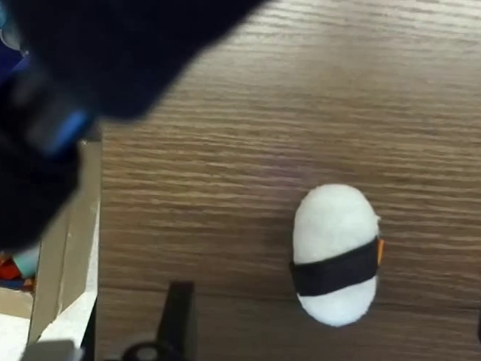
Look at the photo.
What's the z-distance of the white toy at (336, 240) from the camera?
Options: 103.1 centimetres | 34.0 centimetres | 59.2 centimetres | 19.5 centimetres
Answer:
19.5 centimetres
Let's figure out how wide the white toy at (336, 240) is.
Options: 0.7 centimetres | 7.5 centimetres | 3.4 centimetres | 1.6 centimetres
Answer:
3.4 centimetres
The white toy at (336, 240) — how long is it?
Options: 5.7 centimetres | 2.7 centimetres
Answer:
5.7 centimetres
